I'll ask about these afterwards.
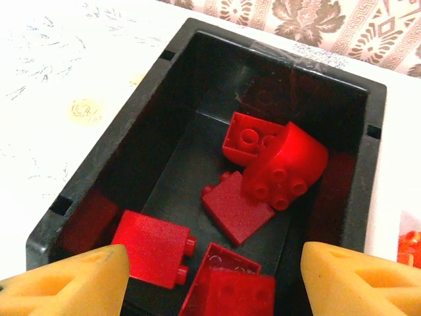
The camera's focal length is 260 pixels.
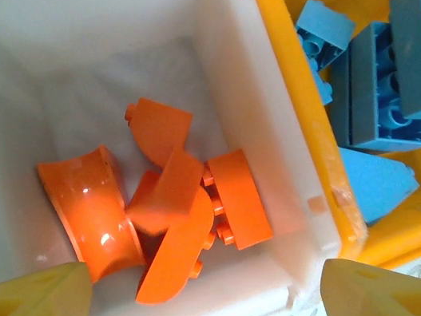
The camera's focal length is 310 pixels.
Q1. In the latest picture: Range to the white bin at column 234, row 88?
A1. 6.1 inches

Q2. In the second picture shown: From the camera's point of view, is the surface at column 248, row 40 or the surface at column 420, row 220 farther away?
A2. the surface at column 420, row 220

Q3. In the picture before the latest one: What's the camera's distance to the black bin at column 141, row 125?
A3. 4.9 inches

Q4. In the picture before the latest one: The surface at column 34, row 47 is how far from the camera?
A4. 9.3 inches

